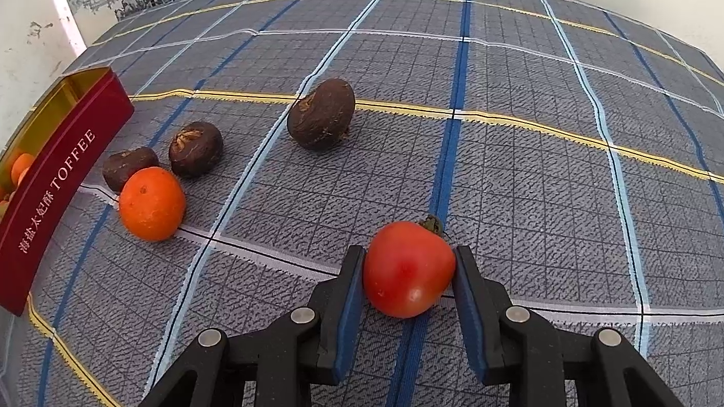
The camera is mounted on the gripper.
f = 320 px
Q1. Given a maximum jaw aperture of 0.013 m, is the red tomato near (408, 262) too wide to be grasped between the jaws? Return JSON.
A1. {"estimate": true}

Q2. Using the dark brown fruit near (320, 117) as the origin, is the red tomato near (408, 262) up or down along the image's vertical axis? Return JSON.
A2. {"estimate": "down"}

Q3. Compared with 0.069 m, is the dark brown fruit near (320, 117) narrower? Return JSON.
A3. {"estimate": true}

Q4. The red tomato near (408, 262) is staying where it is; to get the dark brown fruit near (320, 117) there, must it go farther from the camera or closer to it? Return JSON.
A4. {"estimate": "closer"}

